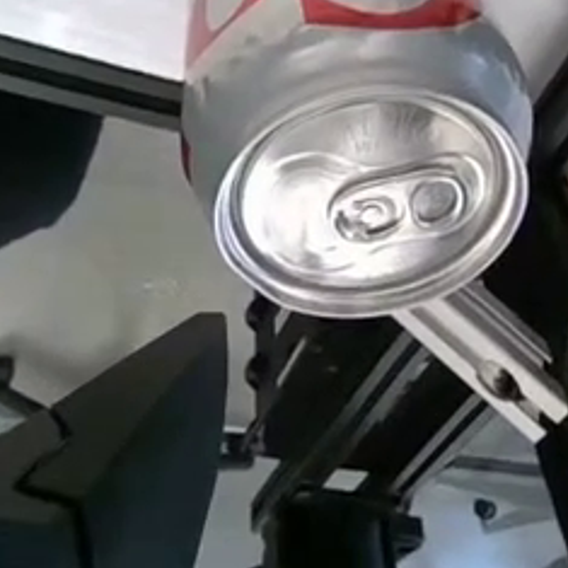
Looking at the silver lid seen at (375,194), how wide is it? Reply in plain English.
roughly 5 centimetres
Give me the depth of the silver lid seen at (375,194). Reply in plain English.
Estimated at 13 centimetres.
